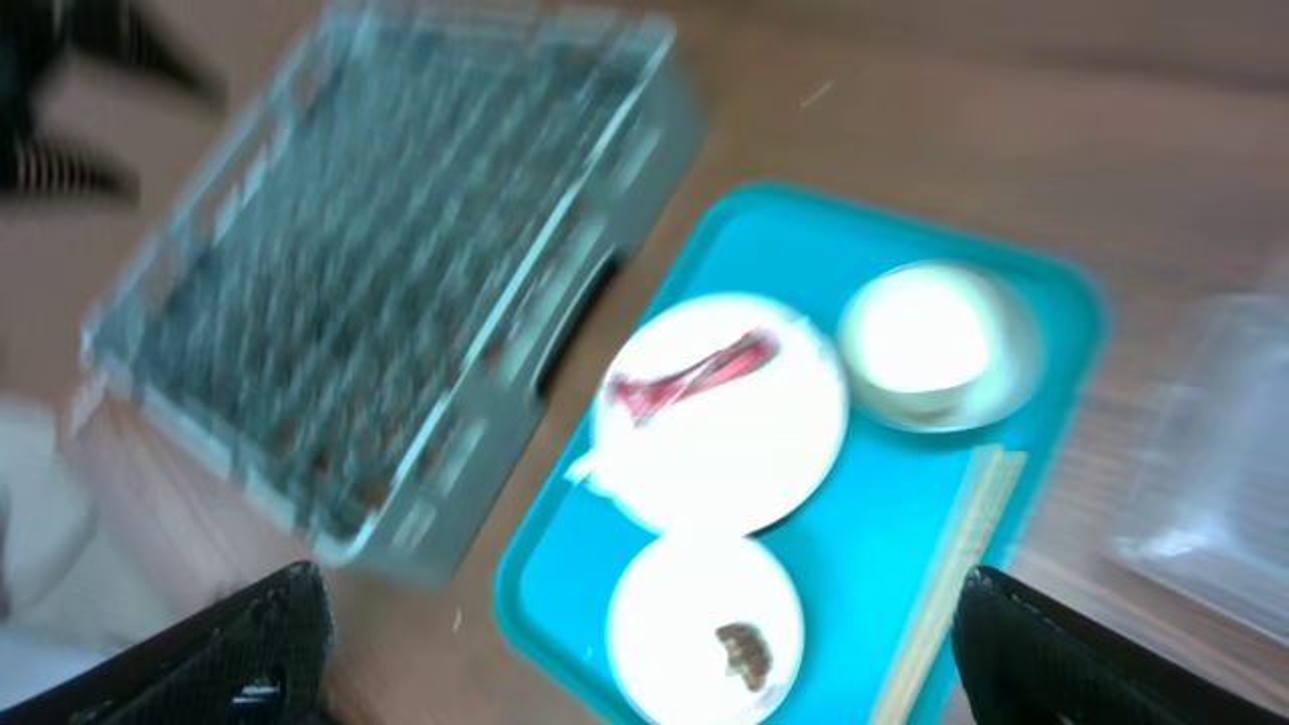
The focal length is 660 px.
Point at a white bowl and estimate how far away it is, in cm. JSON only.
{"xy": [699, 585], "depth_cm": 43.5}
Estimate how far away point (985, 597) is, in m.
0.087
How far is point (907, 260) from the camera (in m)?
0.498
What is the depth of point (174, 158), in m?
0.860
